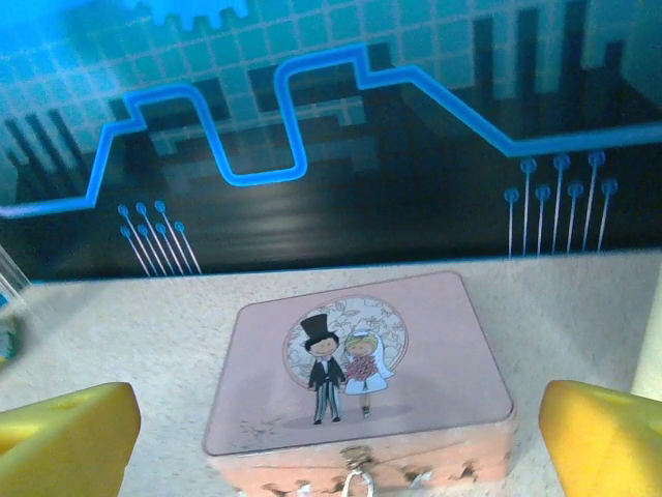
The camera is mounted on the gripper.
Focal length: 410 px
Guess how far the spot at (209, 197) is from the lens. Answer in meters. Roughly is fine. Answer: 0.61 m
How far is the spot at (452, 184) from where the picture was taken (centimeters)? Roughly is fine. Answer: 53 cm
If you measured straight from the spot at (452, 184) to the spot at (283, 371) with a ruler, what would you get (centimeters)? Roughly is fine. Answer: 32 cm
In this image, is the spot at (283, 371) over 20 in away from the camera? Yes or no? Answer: no
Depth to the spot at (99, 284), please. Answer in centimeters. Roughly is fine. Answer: 74 cm
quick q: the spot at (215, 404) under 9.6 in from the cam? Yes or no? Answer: no
